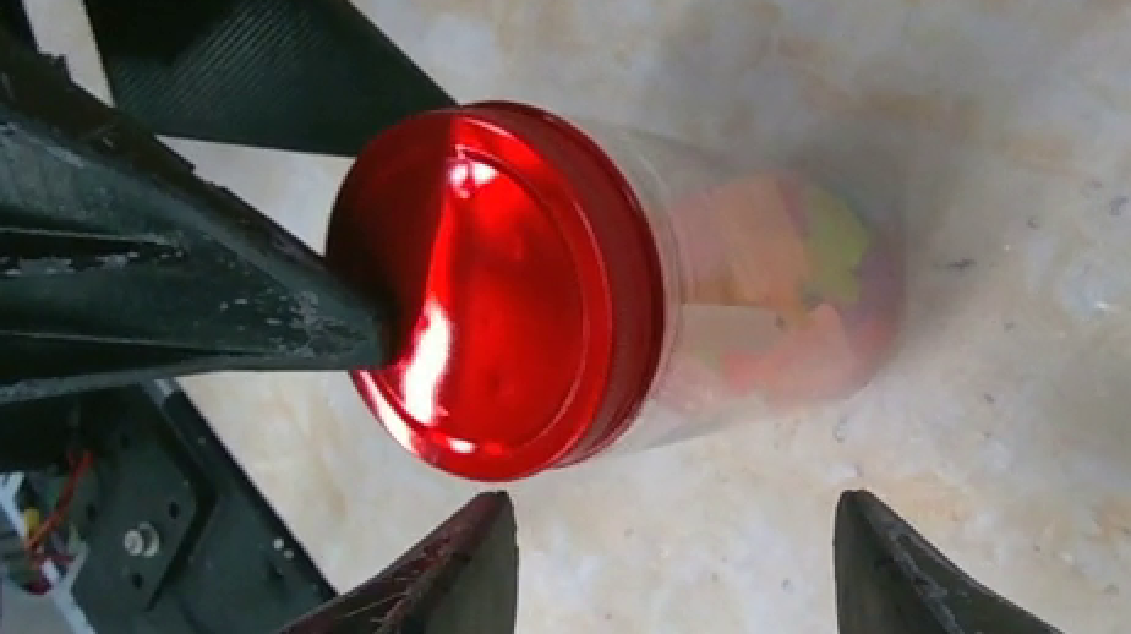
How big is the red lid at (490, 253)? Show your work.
True size: about 5.9 cm
Edge pixels: (459, 109), (539, 470)
Size in pixels = sqrt((539 - 459)^2 + (470 - 109)^2) = 370 px
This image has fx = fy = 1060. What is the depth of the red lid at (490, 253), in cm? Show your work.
Distance = focal length * true size / size in pixels = 1060 * 5.9 / 370 = 16.9 cm
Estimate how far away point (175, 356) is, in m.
0.177
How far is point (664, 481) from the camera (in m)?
0.308
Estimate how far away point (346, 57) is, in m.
0.217
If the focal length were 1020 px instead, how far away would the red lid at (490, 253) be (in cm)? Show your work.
Distance = focal length * true size / size in pixels = 1020 * 5.9 / 370 = 16.3 cm
